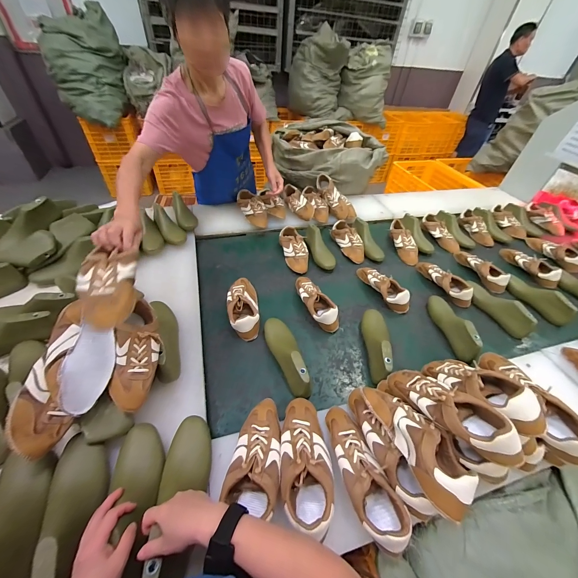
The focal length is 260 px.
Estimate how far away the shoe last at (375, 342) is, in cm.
79.4
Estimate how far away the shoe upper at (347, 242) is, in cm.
117.6
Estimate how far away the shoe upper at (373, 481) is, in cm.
52.4
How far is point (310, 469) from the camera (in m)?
0.49
